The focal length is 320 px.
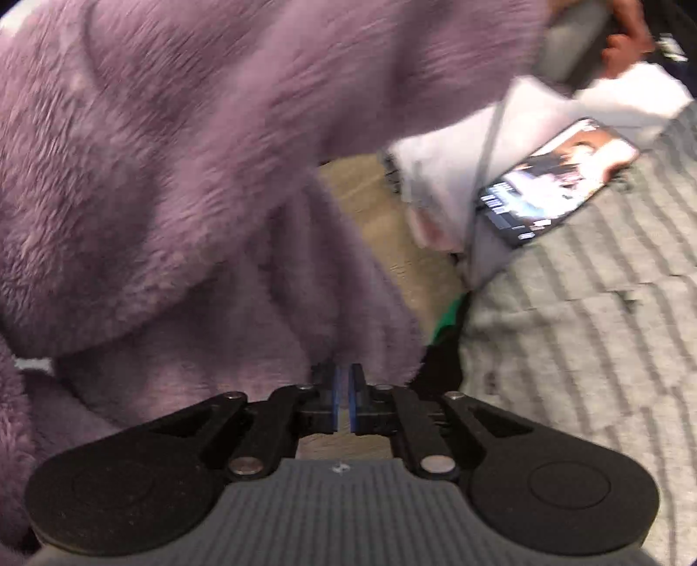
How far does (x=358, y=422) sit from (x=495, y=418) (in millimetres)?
38

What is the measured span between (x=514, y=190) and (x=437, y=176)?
9.9 cm

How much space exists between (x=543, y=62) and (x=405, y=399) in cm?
17.7

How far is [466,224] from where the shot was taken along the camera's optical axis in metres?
0.284

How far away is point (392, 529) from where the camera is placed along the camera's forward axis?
0.038 m

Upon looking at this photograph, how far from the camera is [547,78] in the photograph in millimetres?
121

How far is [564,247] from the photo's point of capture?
0.207 m

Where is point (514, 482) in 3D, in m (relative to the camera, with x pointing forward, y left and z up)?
(0.048, -0.032, -0.035)

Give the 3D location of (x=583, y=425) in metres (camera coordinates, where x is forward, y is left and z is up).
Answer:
(0.151, -0.149, -0.081)

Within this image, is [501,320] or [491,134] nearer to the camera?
[501,320]

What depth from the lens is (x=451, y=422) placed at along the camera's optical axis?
0.257 feet

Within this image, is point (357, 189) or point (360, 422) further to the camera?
point (357, 189)

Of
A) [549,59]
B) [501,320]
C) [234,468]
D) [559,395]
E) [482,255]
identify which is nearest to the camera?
[234,468]

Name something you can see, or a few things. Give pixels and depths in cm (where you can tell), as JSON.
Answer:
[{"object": "purple fleece sleeve", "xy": [196, 153]}, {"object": "lit phone", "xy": [562, 179], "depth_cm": 22.1}]

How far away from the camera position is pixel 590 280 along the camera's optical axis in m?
0.186

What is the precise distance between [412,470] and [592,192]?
265 millimetres

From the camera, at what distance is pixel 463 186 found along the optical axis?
0.964 ft

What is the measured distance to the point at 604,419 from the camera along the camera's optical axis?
5.62 inches
